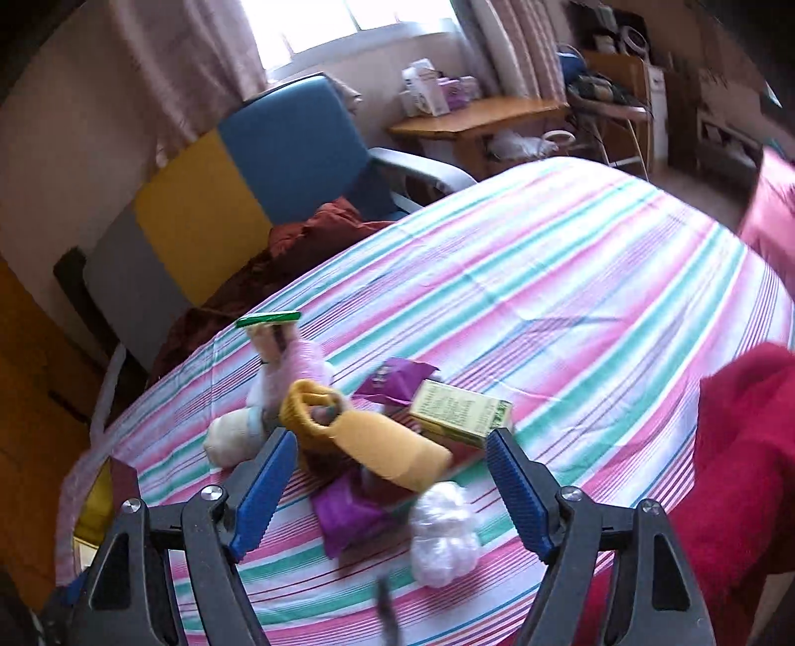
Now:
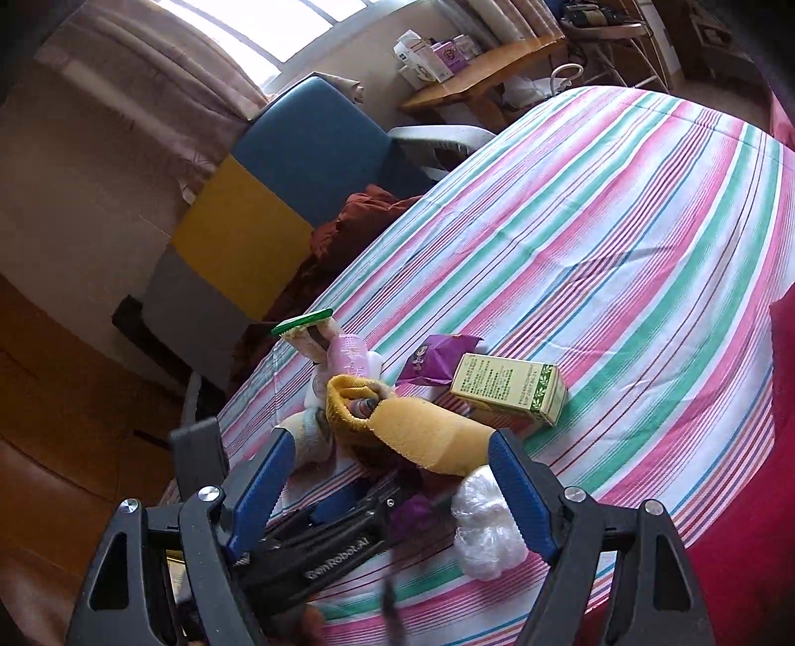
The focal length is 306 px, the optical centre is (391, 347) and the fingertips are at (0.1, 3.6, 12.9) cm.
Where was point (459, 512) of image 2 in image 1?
[418, 522]
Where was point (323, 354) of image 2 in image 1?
[277, 355]
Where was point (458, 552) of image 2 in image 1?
[414, 559]
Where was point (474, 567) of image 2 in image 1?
[430, 573]
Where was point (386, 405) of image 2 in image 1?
[350, 416]
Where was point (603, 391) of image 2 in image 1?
[545, 430]
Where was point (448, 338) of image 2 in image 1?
[409, 363]
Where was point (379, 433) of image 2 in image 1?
[340, 442]
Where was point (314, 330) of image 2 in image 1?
[278, 330]
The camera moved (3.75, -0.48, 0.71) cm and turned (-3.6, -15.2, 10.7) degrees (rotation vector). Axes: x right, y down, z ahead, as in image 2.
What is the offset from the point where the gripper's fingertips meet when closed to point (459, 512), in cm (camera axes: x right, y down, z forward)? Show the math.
In image 1: (418, 522)
Lens distortion: large, but it has little effect on this depth
Corrected for the turn = (418, 522) rotated by (3.6, 15.2, -10.7) degrees = (534, 493)
Shift in x = 534 - 459 = 75 px
Pixels from centre = 534 - 391 = 143 px
Depth = (focal length * move right - pixels from centre * move ahead) / shift = (306 * 3.75 - 143 * 0.71) / 75 = (1147.5 - 101.53) / 75 = 1045.97 / 75 = 13.9 cm
Right of the camera ≈ 3.6 cm
Down from the camera ≈ 8.5 cm
Offset = (right, down, depth) - fingertips = (3.6, 8.5, 13.9) - (0.1, 3.6, 12.9) = (3.5, 4.9, 1.0) cm
Between the fingers? no
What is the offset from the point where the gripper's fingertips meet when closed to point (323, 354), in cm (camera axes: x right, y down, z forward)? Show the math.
In image 1: (277, 355)
Lens distortion: too large to triangulate
Depth by eye ≈ 31.9 cm
Right of the camera = (x - centre x) * depth / focal length = (323 - 391) * 31.9 / 306 = -7.1 cm
Down from the camera = (y - centre y) * depth / focal length = (354 - 347) * 31.9 / 306 = 0.7 cm
Offset = (right, down, depth) - fingertips = (-7.1, 0.7, 31.9) - (0.1, 3.6, 12.9) = (-7.2, -2.9, 19.0) cm
Between the fingers? no
